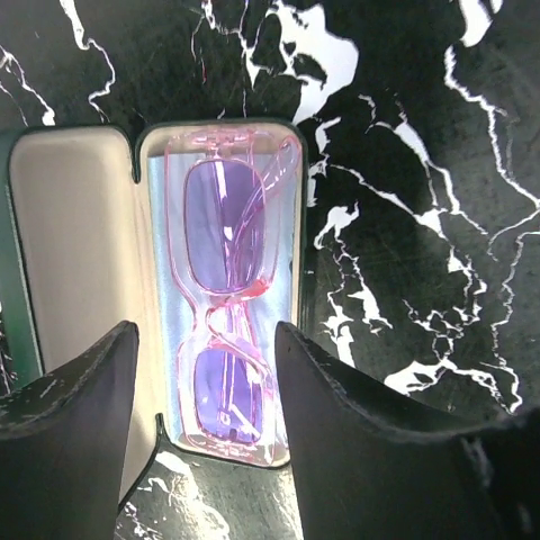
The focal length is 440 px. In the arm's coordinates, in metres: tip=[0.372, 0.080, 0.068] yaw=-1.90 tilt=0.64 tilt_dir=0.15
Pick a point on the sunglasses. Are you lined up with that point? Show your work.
Sunglasses: pixel (227, 321)
Going straight down, the gripper lands at: (244, 286)
Error right in the picture ≈ -0.007 m
Error up in the picture ≈ -0.018 m
Picture right, in the arm's axes = (cos(yaw), sin(yaw)) = (cos(-1.90), sin(-1.90)) = (-0.323, -0.946)
Picture up, in the arm's axes = (-sin(yaw), cos(yaw)) = (0.946, -0.323)
Move = error right × picture right + error up × picture up = -0.007 × (-0.323, -0.946) + (-0.018) × (0.946, -0.323) = (-0.015, 0.012) m
Target = tip + move = (0.372, 0.080) + (-0.015, 0.012) = (0.357, 0.092) m
Length of the move = √((-0.015)² + 0.012²) = 0.019 m
Lined up (within 0.02 m)? 0.019 < 0.02, so yes
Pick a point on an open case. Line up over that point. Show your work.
Open case: pixel (66, 242)
Going straight down, the gripper lands at: (244, 286)
Error right in the picture ≈ -0.053 m
Error up in the picture ≈ 0.027 m
Picture right, in the arm's axes = (cos(yaw), sin(yaw)) = (cos(-1.90), sin(-1.90)) = (-0.323, -0.946)
Picture up, in the arm's axes = (-sin(yaw), cos(yaw)) = (0.946, -0.323)
Move = error right × picture right + error up × picture up = -0.053 × (-0.323, -0.946) + 0.027 × (0.946, -0.323) = (0.043, 0.041) m
Target = tip + move = (0.372, 0.080) + (0.043, 0.041) = (0.415, 0.121) m
Length of the move = √(0.043² + 0.041²) = 0.059 m
Lined up to begin with (within 0.02 m)? 0.059 ≥ 0.02, so no
